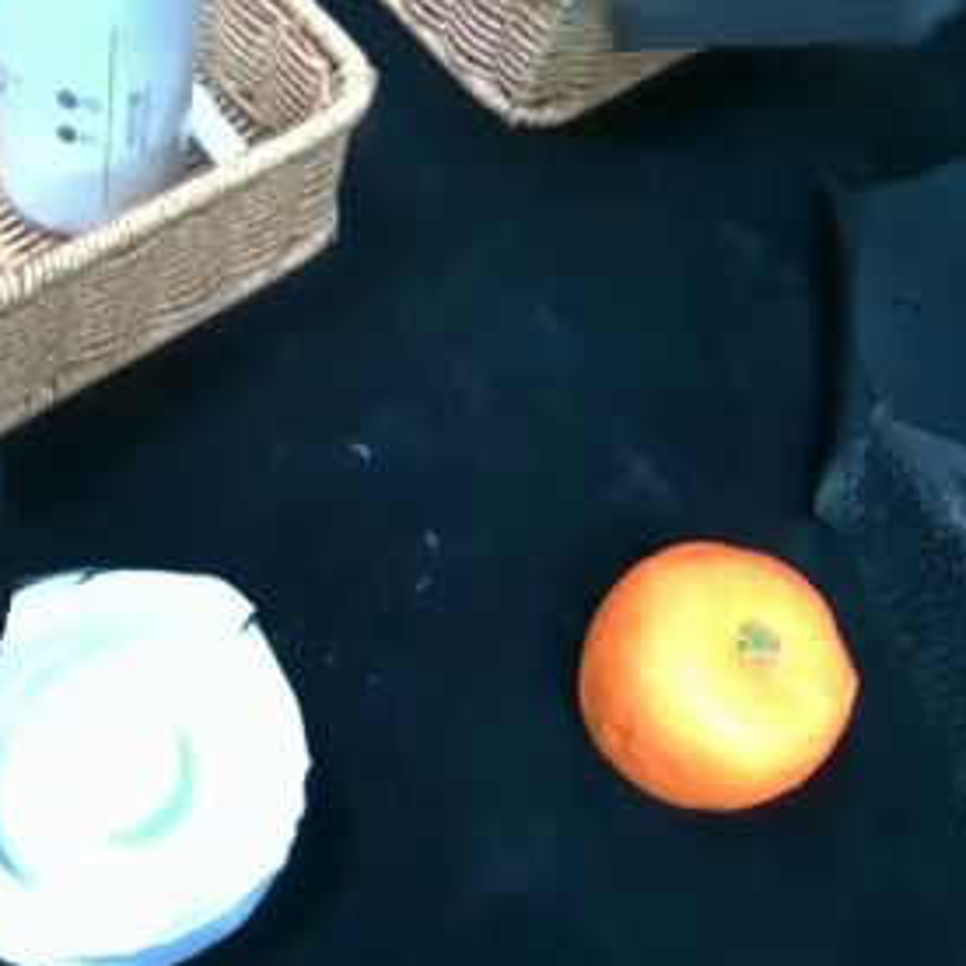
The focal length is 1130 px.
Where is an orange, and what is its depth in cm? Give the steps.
Location: (715, 666)
Opposite edges: (595, 617), (839, 739)
Size in pixels = √((839 − 595)² + (739 − 617)²) = 273 px
Actual size ≈ 7.2 cm
Depth = focal length × actual size / size in pixels = 1130 × 7.2 / 273 = 29.8 cm
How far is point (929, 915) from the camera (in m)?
0.33
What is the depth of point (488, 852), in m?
0.32
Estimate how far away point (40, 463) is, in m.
0.35
